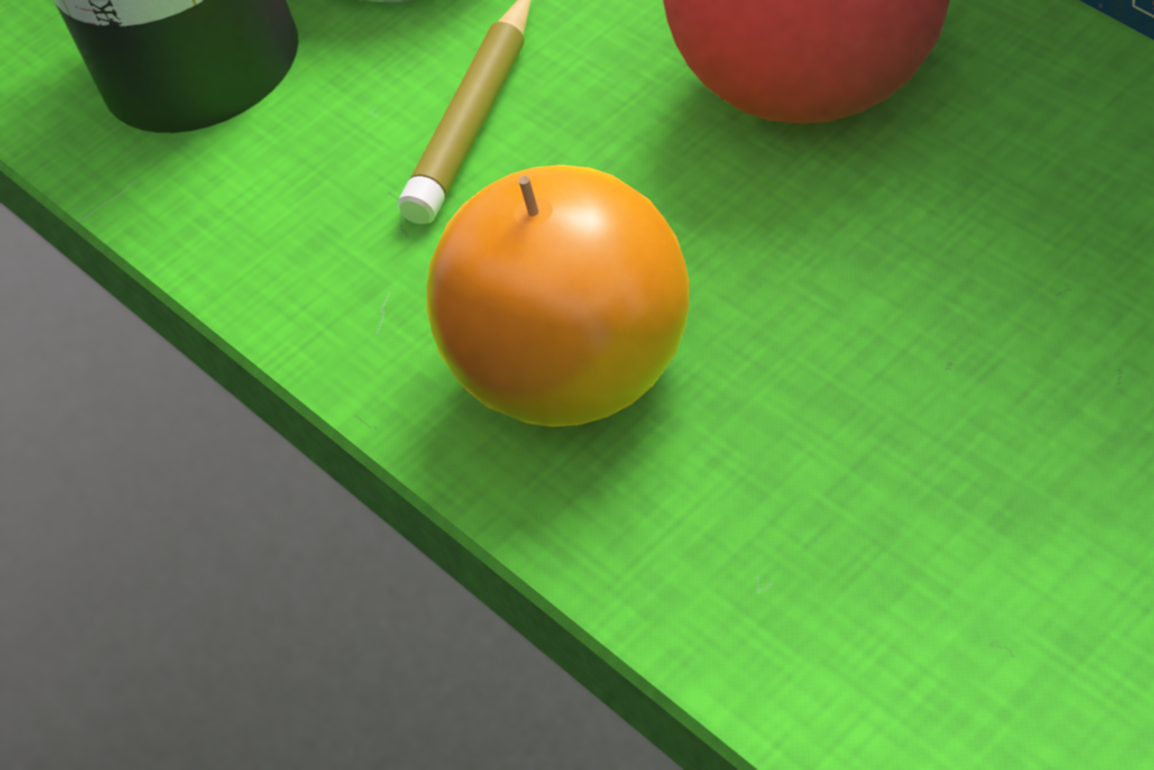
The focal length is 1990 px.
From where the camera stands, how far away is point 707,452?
457mm

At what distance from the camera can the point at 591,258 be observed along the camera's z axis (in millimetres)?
431

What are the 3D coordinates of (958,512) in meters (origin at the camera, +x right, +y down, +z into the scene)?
(0.083, 0.028, 0.434)

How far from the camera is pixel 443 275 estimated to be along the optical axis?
443mm

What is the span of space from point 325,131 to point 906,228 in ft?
0.546

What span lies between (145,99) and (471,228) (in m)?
0.155

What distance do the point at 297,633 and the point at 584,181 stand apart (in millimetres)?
1138

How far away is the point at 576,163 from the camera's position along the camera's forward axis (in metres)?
0.525

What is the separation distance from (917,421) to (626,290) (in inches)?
2.95

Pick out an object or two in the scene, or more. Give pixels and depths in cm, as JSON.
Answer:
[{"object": "pen", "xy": [464, 117], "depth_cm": 53.0}]

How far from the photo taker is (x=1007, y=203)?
1.600ft

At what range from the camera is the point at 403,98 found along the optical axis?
0.554 m

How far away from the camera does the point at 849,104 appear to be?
1.608ft

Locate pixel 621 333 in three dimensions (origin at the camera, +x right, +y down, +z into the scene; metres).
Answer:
(0.010, -0.011, 0.433)

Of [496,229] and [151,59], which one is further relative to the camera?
[151,59]

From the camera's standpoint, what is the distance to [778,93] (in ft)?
1.593

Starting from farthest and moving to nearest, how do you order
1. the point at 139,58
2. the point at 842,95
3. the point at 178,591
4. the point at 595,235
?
the point at 178,591 > the point at 139,58 > the point at 842,95 > the point at 595,235

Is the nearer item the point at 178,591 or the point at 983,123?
the point at 983,123
